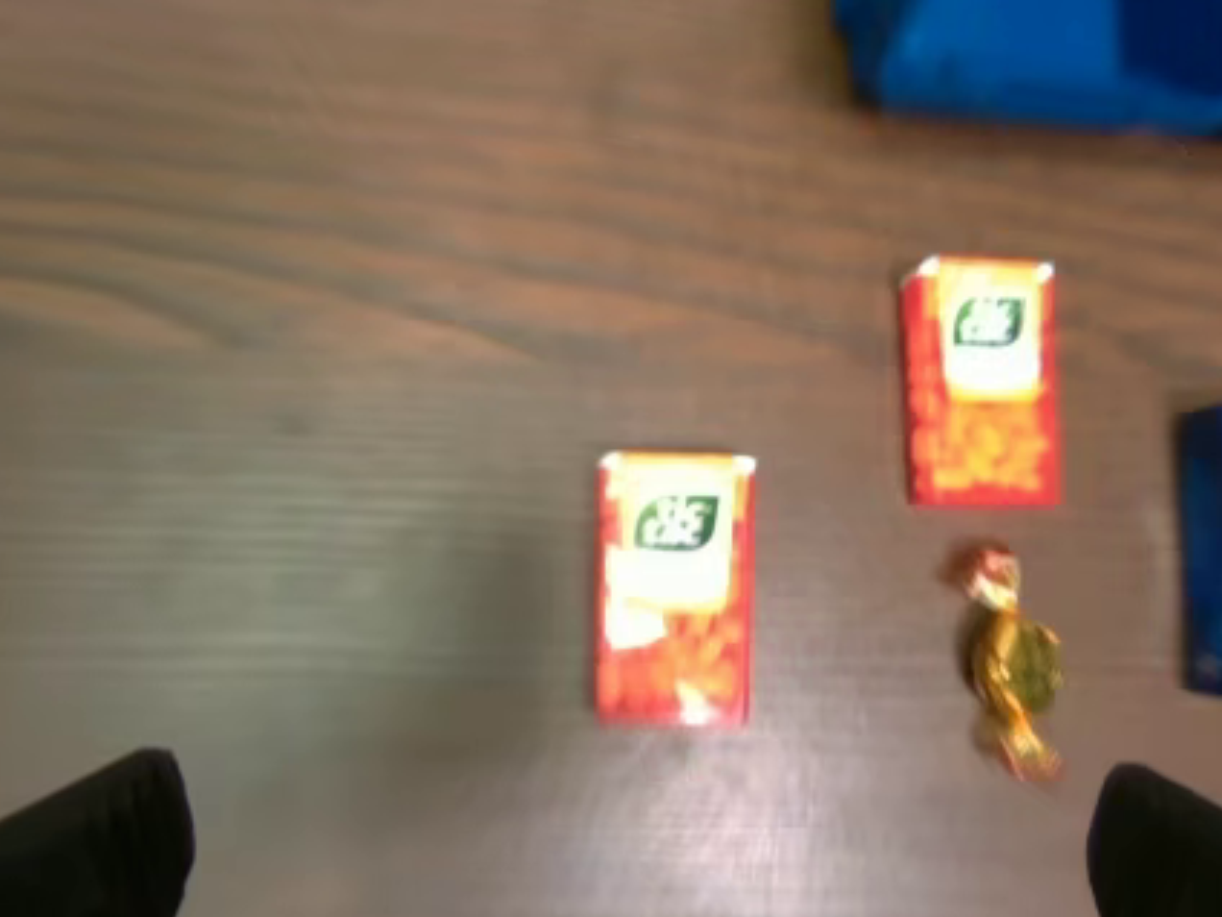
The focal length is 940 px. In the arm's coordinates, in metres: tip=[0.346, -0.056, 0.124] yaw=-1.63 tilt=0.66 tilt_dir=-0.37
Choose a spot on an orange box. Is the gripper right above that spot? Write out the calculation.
Orange box: at (675, 586)
Spot straight below the gripper: (528, 703)
Gap right in the picture ≈ 0.032 m
Gap up in the picture ≈ 0.028 m
Picture right, in the arm's axes = (cos(yaw), sin(yaw)) = (cos(-1.63), sin(-1.63)) = (-0.059, -0.998)
Picture up, in the arm's axes = (-sin(yaw), cos(yaw)) = (0.998, -0.059)
Move = gap right * picture right + gap up * picture up = 0.032 * (-0.059, -0.998) + 0.028 * (0.998, -0.059) = (0.026, -0.034) m
Goal = tip + move = (0.346, -0.056) + (0.026, -0.034) = (0.372, -0.090) m
Length of the move = sqrt(0.026^2 + (-0.034)^2) = 0.043 m
Lined up (within 0.02 m)? 0.043 >= 0.02, so no
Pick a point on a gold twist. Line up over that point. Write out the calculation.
Gold twist: at (1007, 658)
Spot straight below the gripper: (528, 703)
Gap right in the picture ≈ 0.117 m
Gap up in the picture ≈ 0.012 m
Picture right, in the arm's axes = (cos(yaw), sin(yaw)) = (cos(-1.63), sin(-1.63)) = (-0.059, -0.998)
Picture up, in the arm's axes = (-sin(yaw), cos(yaw)) = (0.998, -0.059)
Move = gap right * picture right + gap up * picture up = 0.117 * (-0.059, -0.998) + 0.012 * (0.998, -0.059) = (0.005, -0.117) m
Goal = tip + move = (0.346, -0.056) + (0.005, -0.117) = (0.351, -0.173) m
Length of the move = sqrt(0.005^2 + (-0.117)^2) = 0.117 m
Already lined up (within 0.02 m)? 0.117 >= 0.02, so no
